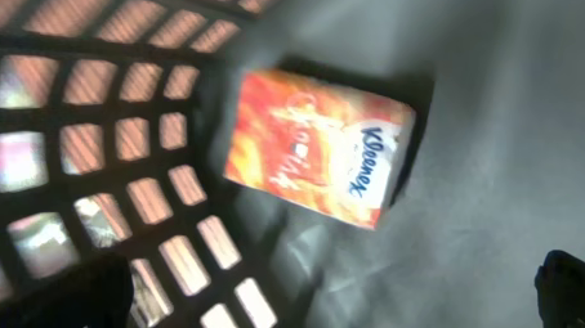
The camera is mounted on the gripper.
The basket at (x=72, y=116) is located 11.9 cm from the end effector's fingertips.
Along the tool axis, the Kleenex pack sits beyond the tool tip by 7.8 cm.
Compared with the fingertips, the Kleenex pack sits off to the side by 0.4 cm to the left.
